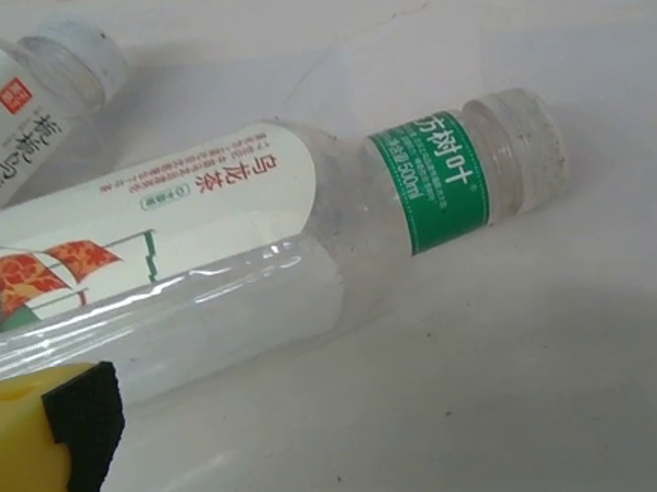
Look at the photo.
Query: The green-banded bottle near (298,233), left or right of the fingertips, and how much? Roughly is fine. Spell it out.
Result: left by three centimetres
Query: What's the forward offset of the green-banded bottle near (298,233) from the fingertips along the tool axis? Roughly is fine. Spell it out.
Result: six centimetres
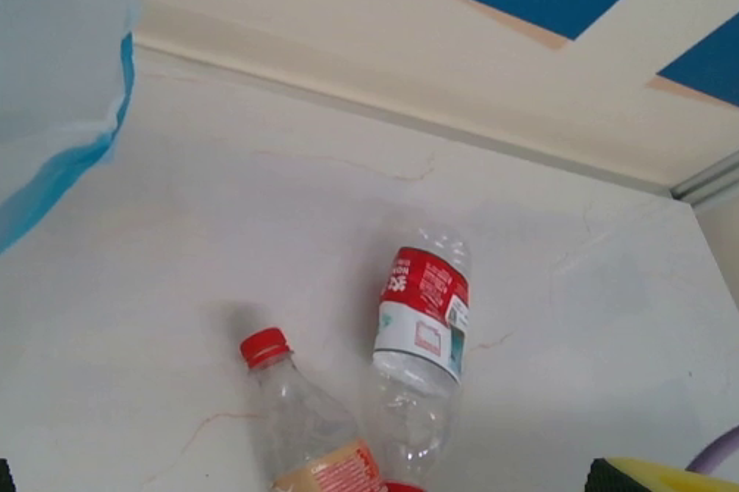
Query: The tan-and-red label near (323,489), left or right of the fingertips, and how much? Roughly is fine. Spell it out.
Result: right by two centimetres
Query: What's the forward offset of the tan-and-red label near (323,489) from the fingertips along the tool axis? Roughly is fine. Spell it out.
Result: seventeen centimetres
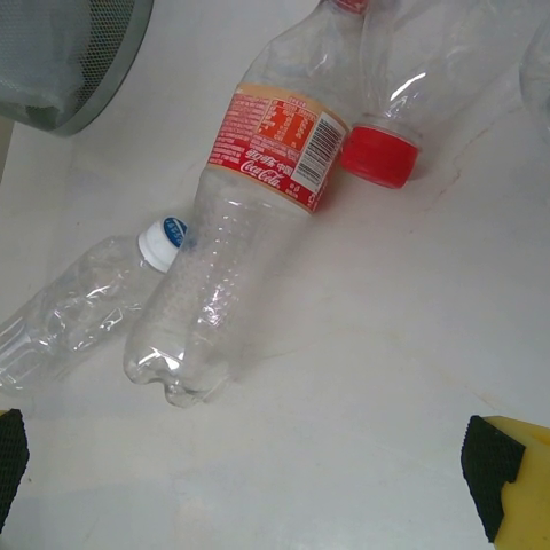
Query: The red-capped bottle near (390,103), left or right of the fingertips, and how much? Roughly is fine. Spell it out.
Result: right by six centimetres
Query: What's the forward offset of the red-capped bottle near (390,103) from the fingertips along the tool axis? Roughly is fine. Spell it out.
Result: fourteen centimetres
